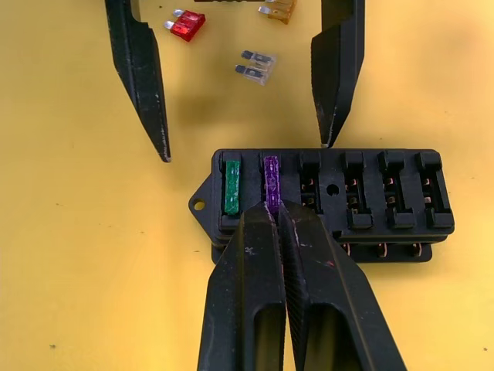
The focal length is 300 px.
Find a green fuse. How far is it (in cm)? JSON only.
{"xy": [232, 183], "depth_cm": 12.1}
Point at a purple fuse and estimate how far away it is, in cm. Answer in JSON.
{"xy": [272, 165], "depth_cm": 11.6}
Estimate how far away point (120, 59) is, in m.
0.111
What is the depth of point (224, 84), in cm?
16.3
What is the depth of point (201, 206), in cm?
13.2
